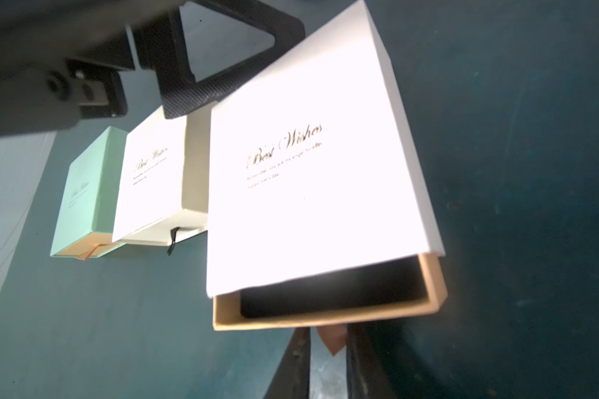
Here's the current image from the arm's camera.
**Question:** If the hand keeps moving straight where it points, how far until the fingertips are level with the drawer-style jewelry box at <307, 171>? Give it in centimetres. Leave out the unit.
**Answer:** 2.5

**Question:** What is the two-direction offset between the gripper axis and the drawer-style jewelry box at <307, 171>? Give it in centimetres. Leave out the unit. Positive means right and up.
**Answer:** (-0.9, 5.5)

